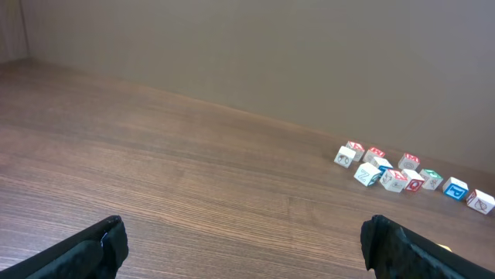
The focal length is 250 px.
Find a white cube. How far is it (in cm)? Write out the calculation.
Location: (366, 174)
Endpoints: (359, 168), (376, 180)
Apparent size = √((376 − 359)² + (180 − 168)²) = 21 px
True size ≈ 3.7 cm
Depth = focal length × true size / apparent size = 250 × 3.7 / 21 = 44.0 cm
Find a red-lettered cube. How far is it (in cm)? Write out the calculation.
Location: (414, 179)
Endpoints: (411, 169), (416, 191)
Apparent size = √((416 − 411)² + (191 − 169)²) = 23 px
True size ≈ 4.2 cm
Depth = focal length × true size / apparent size = 250 × 4.2 / 23 = 45.7 cm
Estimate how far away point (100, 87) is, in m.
0.553
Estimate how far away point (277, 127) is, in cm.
59.7
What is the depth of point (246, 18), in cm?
52.5
